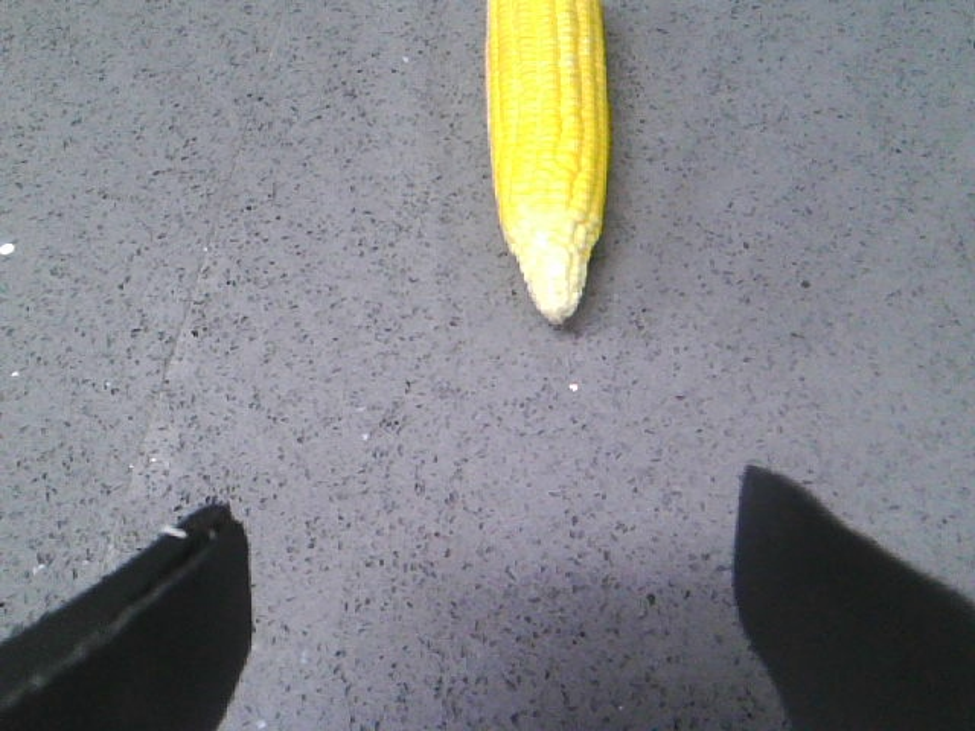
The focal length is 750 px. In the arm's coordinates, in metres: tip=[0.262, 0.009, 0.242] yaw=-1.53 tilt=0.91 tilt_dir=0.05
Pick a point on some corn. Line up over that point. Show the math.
Corn: at (552, 137)
Going straight down, the gripper lands at: (509, 679)
Offset right in the image ≈ 0.021 m
Offset up in the image ≈ 0.176 m
Image right, in the arm's axes = (cos(yaw), sin(yaw)) = (cos(-1.53), sin(-1.53)) = (0.041, -0.999)
Image up, in the arm's axes = (-sin(yaw), cos(yaw)) = (0.999, 0.041)
Move = offset right · image right + offset up · image up = 0.021 · (0.041, -0.999) + 0.176 · (0.999, 0.041) = (0.177, -0.014) m
New position = tip + move = (0.262, 0.009) + (0.177, -0.014) = (0.439, -0.005) m
Length of the move = √(0.177² + (-0.014)²) = 0.178 m
Lined up before moving (within 0.02 m)? 0.178 ≥ 0.02, so no
